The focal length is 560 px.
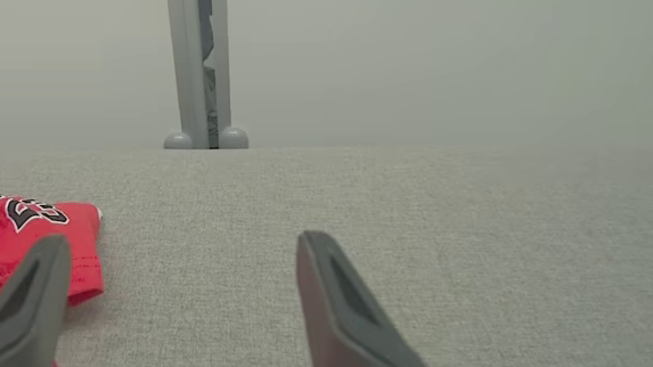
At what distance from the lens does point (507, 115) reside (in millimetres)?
777

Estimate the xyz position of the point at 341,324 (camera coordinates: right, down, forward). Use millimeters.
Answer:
(2, 21, 87)

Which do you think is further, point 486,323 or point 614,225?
point 614,225

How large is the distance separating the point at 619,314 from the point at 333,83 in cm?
48.2

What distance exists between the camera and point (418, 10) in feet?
2.281

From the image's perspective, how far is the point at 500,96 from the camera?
76.0 cm

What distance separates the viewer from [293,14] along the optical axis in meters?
0.680

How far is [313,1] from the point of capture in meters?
0.676

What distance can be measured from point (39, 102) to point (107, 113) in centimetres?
9.3

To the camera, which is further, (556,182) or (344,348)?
(556,182)

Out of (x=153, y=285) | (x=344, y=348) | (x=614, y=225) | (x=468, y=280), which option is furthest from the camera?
(x=614, y=225)

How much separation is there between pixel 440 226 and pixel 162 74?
455 mm

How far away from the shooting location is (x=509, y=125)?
2.573ft

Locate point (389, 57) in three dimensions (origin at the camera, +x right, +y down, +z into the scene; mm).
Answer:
(70, -151, 720)

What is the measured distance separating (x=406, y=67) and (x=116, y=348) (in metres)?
0.563

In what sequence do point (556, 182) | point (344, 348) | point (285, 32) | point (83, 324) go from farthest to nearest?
point (285, 32) → point (556, 182) → point (83, 324) → point (344, 348)

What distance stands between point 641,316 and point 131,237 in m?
0.263

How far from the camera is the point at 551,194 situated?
0.407 m

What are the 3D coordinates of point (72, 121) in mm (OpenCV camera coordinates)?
(-337, -86, 703)

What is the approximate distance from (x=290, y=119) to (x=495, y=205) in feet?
1.339

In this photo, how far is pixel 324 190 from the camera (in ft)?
1.287

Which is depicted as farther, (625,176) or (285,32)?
(285,32)

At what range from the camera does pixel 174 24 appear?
663mm
